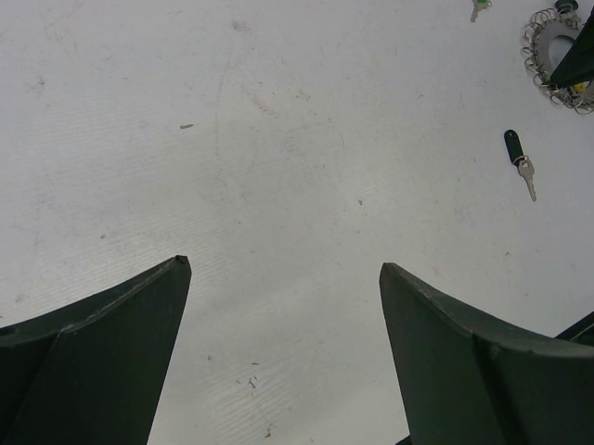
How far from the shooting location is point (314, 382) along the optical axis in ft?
1.059

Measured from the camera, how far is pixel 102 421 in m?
0.087

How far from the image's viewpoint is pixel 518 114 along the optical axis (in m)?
0.469

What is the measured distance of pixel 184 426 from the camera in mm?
286

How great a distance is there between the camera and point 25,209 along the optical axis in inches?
11.28

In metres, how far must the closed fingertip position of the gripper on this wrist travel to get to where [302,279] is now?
0.193

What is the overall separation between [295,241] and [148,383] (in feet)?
0.790

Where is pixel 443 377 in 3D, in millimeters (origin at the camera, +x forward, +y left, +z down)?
(84, -35, 35)

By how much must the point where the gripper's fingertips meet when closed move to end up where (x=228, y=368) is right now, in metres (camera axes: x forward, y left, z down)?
(0.156, 0.051, 0.102)

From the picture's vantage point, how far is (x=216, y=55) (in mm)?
364

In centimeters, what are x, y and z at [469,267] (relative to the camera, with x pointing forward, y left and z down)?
(39.6, -19.0, 4.4)

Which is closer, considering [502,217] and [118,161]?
[118,161]

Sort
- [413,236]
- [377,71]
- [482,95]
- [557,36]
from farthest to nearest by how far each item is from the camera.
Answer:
[557,36] > [482,95] > [377,71] > [413,236]

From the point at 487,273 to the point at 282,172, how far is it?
0.252 meters

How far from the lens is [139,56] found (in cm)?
34.1

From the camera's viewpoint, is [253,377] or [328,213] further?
[328,213]

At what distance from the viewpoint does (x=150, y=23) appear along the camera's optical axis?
1.151ft

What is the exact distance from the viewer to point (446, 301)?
10.1cm

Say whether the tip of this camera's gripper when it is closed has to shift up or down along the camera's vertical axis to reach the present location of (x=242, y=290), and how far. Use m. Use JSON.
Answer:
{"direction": "down", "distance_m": 0.039}

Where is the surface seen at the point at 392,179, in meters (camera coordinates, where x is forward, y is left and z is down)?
(0.391, -0.104, -0.051)

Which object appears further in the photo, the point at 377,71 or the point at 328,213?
the point at 377,71

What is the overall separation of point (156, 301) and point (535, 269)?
446 millimetres

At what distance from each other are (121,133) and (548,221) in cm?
48.8

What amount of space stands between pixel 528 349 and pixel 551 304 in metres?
0.440

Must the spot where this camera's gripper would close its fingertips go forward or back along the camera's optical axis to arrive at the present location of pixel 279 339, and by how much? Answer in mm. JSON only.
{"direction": "forward", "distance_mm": 173}

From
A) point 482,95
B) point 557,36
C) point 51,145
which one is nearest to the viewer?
point 51,145
